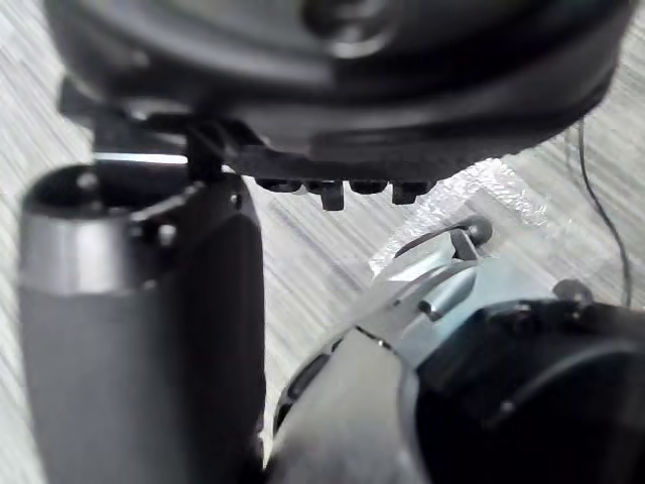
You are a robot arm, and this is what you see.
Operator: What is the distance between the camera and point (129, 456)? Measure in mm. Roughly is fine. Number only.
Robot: 48
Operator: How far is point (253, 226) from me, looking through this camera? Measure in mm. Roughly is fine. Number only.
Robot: 65
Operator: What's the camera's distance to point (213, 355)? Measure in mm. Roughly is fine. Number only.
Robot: 50
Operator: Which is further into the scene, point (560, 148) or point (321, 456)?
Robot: point (560, 148)
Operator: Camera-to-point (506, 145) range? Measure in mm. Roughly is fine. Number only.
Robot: 61
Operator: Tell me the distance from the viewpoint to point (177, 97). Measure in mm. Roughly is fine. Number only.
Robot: 47
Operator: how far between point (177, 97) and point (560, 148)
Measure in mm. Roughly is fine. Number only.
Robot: 731
